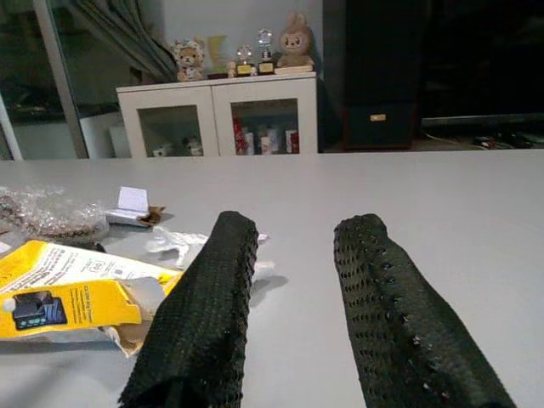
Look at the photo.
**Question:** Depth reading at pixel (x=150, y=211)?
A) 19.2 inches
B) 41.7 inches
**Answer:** A)

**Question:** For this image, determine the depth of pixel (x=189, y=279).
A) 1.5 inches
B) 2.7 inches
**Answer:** B)

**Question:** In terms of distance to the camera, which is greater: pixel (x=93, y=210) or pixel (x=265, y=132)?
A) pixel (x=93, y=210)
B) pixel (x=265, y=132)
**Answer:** B)

